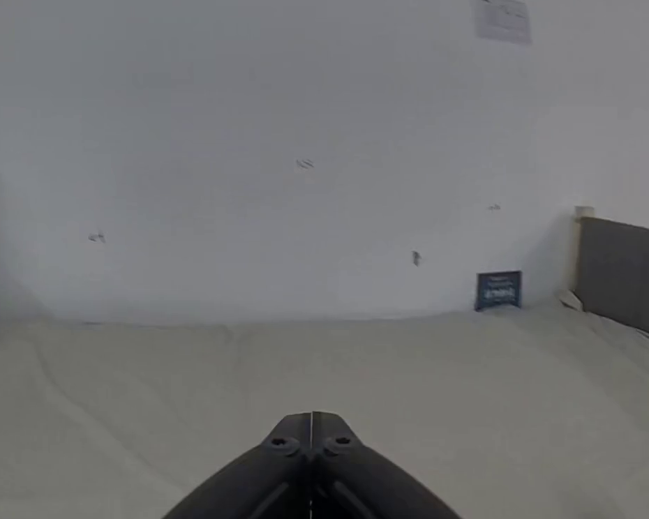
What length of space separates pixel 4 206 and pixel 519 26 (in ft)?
6.010

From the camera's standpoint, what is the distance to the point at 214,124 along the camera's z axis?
106.0 cm

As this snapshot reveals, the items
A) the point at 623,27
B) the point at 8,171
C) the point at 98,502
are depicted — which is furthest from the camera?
the point at 623,27

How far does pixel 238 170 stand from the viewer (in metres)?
1.096

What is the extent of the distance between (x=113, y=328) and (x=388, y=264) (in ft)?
2.739

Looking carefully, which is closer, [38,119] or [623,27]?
[38,119]

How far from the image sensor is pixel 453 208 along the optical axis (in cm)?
119.7

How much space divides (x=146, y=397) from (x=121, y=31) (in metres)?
1.026

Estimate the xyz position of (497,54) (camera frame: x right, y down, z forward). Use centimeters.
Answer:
(57.4, -66.0, 111.1)

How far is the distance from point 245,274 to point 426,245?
56.0 cm

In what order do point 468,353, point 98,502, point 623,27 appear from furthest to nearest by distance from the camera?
point 623,27 → point 468,353 → point 98,502

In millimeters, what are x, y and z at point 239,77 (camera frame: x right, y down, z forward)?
(-241, -519, 1040)

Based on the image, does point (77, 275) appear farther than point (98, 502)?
Yes

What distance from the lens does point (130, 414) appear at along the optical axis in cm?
63.9

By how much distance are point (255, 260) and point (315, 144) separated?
1.251 feet

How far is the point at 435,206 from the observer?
3.898ft

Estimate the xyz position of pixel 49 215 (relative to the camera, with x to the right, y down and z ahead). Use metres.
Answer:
(-0.859, -0.132, 1.048)

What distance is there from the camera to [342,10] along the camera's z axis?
3.376 ft

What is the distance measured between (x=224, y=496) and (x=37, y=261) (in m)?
1.352

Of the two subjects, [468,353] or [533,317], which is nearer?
[468,353]

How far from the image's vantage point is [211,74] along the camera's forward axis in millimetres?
1028

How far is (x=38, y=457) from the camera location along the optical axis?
1.560ft

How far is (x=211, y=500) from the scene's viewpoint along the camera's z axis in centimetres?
6.9
